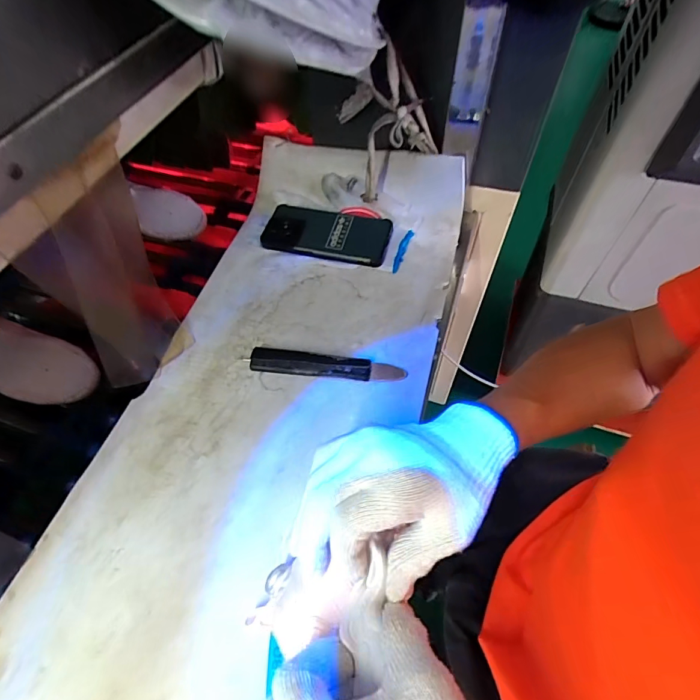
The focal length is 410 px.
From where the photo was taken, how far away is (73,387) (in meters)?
0.469

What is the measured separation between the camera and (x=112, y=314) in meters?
0.398

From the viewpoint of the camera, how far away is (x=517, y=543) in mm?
455

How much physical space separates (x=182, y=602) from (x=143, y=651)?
0.134 feet

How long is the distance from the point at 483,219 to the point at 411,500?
48.0 centimetres

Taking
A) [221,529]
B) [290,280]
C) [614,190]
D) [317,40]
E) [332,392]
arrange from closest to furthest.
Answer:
[317,40] < [221,529] < [332,392] < [290,280] < [614,190]

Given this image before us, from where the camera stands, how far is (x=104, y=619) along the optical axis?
1.101ft

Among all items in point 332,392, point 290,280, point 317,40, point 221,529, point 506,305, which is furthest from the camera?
point 506,305

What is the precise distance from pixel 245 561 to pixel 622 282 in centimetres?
74.5

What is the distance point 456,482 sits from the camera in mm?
271

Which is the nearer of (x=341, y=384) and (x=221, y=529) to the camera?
(x=221, y=529)

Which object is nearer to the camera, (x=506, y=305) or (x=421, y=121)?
(x=421, y=121)

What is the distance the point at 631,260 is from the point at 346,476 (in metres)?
0.673

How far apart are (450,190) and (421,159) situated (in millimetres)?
55

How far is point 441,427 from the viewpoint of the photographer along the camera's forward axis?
0.312 metres

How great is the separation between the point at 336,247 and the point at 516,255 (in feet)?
2.955

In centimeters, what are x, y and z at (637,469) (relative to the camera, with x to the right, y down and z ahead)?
(20.7, 8.6, 29.5)

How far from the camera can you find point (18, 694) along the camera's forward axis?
31.0cm

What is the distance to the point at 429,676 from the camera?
0.720 ft

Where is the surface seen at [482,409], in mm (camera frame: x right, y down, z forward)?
(105, 47, 325)

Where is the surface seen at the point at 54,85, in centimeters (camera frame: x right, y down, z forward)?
(-28.4, -25.5, 39.4)

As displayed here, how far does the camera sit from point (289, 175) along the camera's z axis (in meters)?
0.602

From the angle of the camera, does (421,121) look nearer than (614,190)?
Yes
